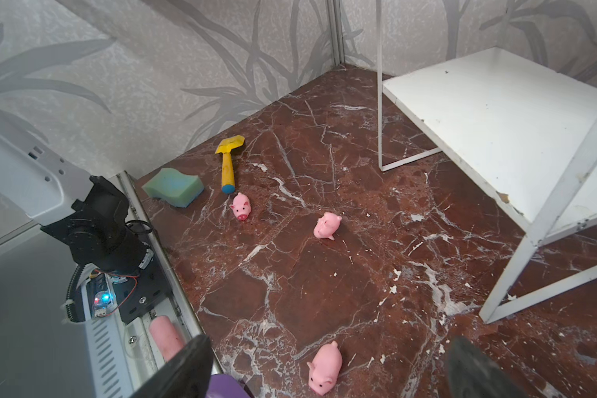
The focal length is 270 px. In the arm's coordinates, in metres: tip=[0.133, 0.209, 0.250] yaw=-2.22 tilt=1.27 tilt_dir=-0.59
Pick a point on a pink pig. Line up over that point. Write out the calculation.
Pink pig: at (326, 364)
Going straight down, the gripper lands: below the picture
Gap right in the picture: about -0.036 m
Gap up in the picture: about 0.054 m
Picture right, in the arm's axes = (cos(yaw), sin(yaw)) = (cos(-2.22), sin(-2.22)) = (-0.605, -0.797)
Picture up, in the arm's axes = (-sin(yaw), cos(yaw)) = (0.797, -0.605)
Move = gap right * picture right + gap up * picture up = -0.036 * (-0.605, -0.797) + 0.054 * (0.797, -0.605) = (0.065, -0.004) m
New position = tip + move = (0.133, 0.209) + (0.065, -0.004) = (0.198, 0.205) m
Length of the move = sqrt(0.065^2 + (-0.004)^2) = 0.065 m
Lined up to begin with (within 0.02 m)? 0.065 >= 0.02, so no
